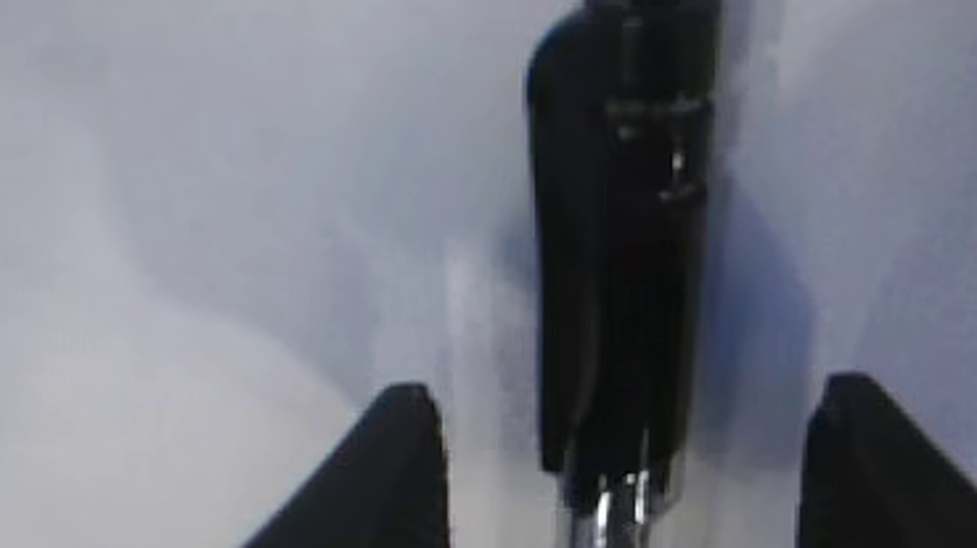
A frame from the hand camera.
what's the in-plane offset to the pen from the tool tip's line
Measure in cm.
You'd go 0.1 cm right and 0.9 cm up.

